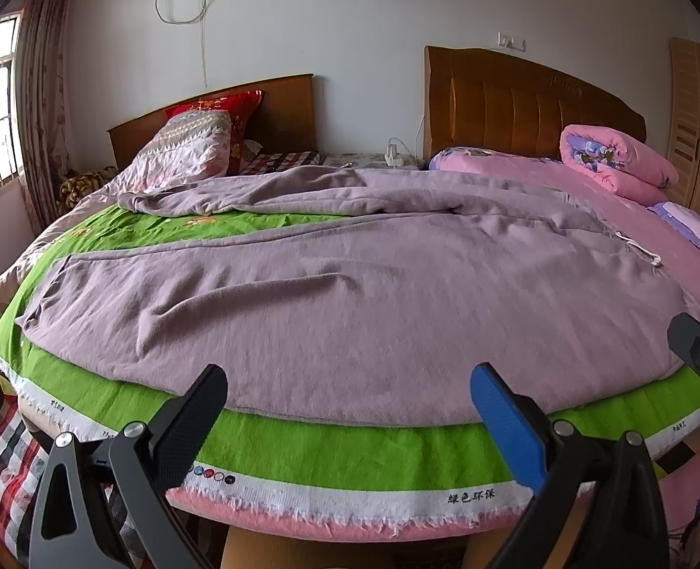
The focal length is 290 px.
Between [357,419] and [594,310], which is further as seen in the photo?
[594,310]

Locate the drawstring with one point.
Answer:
[656, 261]

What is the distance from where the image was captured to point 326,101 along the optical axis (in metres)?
1.403

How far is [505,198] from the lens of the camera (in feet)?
1.276

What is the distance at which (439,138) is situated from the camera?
4.588ft

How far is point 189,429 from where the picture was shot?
0.074 metres

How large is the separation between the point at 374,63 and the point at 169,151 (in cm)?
113.9

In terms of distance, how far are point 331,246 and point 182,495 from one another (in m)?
0.253

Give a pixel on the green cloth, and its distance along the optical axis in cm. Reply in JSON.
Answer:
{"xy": [331, 452], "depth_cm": 14.4}

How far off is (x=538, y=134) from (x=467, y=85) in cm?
50.5

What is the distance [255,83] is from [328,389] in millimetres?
1689

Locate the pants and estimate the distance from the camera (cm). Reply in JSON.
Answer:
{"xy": [351, 295], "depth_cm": 23.9}

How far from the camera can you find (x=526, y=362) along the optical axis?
17.4cm

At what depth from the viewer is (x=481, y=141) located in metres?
1.359

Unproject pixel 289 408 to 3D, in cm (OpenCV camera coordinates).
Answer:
(-3.6, 7.4, 16.6)

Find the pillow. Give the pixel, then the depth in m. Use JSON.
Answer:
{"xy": [183, 147], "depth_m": 1.068}

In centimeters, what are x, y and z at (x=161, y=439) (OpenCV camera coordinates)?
(-5.1, 4.2, 6.0)

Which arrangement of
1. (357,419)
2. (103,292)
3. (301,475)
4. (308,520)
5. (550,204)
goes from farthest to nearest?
(550,204)
(103,292)
(357,419)
(301,475)
(308,520)

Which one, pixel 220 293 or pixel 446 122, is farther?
pixel 446 122

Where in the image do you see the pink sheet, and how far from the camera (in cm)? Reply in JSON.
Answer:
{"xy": [589, 194], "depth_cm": 82.9}

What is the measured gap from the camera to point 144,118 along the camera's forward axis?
1.311 m

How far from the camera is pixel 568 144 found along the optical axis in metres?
1.219
